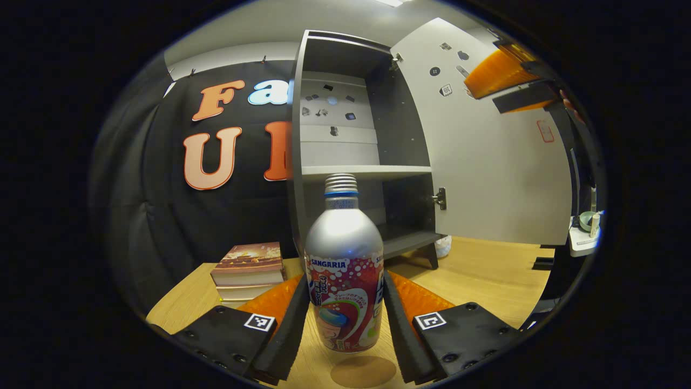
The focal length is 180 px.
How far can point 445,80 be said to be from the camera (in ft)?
0.94

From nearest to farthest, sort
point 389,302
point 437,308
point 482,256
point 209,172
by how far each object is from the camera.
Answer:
point 437,308 → point 389,302 → point 482,256 → point 209,172

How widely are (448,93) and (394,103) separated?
0.25 meters

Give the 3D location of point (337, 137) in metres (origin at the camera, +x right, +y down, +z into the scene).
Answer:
(-0.024, -0.248, 0.607)

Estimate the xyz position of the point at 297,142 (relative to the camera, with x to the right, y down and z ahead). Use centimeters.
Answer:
(-8.2, -10.8, 28.7)

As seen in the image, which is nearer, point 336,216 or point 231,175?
point 336,216

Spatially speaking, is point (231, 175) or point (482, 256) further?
point (231, 175)

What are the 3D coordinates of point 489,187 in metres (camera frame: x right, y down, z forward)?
(0.293, -0.020, 0.257)

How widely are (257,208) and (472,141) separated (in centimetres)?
74.8

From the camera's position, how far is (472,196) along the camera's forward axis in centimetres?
29.7

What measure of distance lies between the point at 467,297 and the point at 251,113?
3.472 feet

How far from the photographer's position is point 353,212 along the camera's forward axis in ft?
0.38

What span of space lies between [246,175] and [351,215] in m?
0.66

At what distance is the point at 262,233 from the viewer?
0.65 m

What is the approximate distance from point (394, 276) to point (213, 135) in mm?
862

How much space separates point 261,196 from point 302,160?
25.0 cm

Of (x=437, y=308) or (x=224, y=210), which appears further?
(x=224, y=210)

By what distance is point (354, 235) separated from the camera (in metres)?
0.10

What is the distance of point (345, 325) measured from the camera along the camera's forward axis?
0.09 meters

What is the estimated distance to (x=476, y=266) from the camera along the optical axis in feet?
1.19

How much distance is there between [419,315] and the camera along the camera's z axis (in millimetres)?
62

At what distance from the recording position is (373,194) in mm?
614

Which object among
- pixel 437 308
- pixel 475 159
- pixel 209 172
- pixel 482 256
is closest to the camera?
pixel 437 308
